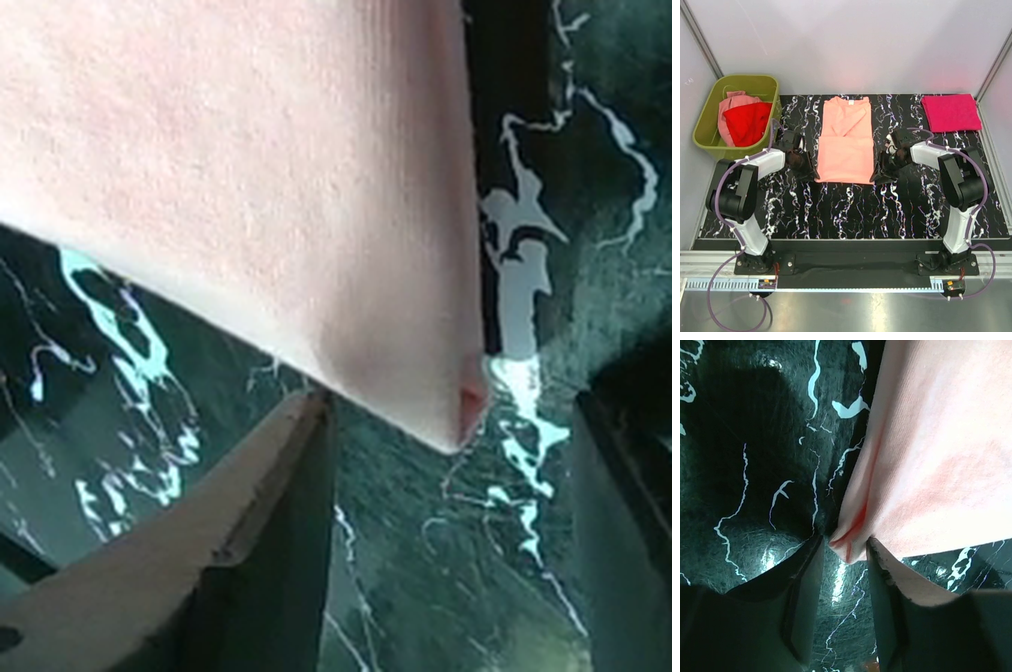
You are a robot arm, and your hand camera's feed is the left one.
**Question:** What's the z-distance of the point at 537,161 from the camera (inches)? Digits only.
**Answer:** 4.9

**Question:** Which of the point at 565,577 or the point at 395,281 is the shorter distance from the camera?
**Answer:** point at 395,281

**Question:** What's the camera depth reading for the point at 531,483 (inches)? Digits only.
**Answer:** 6.7

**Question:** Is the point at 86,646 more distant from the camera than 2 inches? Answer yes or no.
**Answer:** Yes.

